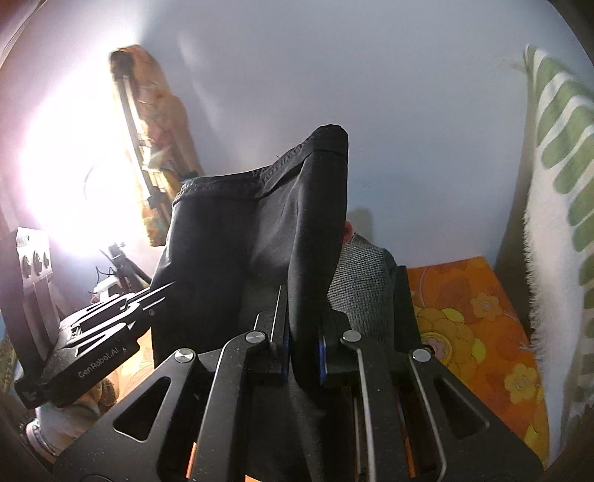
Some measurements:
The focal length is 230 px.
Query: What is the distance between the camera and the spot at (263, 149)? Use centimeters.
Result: 29.0
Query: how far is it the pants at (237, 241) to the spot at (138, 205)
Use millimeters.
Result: 283
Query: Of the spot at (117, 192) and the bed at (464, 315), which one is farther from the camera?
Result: spot at (117, 192)
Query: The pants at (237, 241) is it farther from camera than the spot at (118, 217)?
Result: No
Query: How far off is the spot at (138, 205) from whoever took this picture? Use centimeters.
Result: 31.8
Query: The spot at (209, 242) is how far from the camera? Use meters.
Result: 0.159
